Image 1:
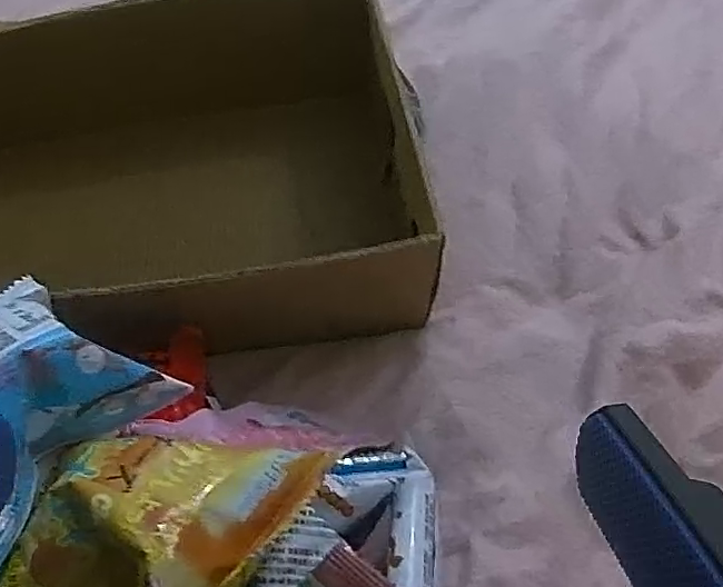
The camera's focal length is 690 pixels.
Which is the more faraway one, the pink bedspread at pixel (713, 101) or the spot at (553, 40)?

the spot at (553, 40)

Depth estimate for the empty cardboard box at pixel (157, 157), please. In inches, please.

about 16.7 inches

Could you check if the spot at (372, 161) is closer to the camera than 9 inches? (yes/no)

no

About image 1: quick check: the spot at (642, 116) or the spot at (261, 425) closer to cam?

the spot at (261, 425)

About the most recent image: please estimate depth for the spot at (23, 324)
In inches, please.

about 7.9 inches

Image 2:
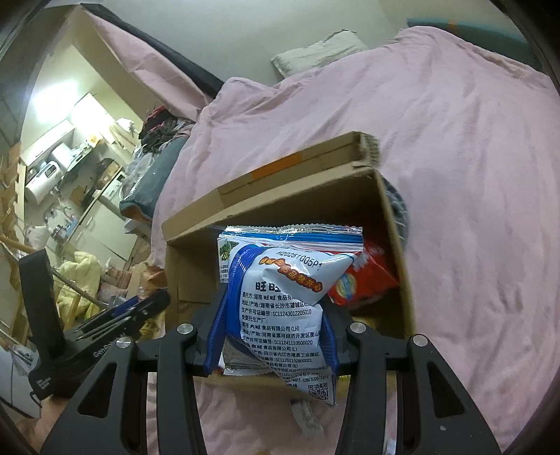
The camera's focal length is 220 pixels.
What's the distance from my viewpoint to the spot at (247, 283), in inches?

about 3.5 inches

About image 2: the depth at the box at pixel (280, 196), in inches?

about 8.0 inches

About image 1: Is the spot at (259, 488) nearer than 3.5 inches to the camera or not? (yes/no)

no

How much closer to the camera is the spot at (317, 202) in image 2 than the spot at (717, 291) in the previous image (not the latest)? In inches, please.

4.7 inches

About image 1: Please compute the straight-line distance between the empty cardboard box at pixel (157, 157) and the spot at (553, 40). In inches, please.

about 13.4 inches

